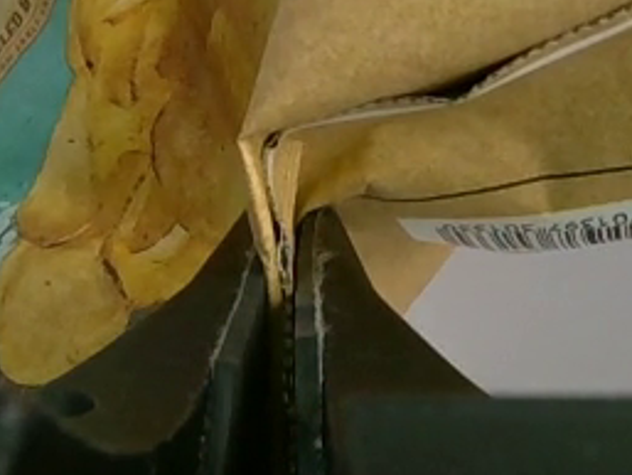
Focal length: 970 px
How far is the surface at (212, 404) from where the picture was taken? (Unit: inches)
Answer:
About 3.0 inches from the camera.
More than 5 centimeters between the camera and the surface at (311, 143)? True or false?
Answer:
true
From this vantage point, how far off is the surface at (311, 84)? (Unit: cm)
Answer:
About 11.0 centimeters.
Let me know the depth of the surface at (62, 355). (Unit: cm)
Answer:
I'd estimate 15.9 centimeters.
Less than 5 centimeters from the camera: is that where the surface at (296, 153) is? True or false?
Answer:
false
